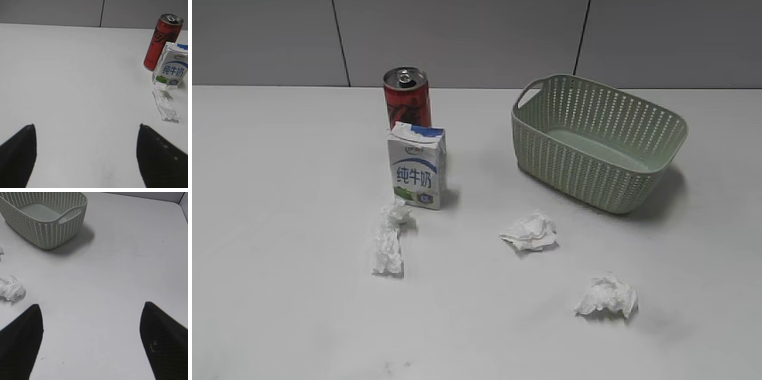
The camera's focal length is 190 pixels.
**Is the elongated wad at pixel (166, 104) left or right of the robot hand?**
right

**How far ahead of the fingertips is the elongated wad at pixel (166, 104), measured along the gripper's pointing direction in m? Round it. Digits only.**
0.30

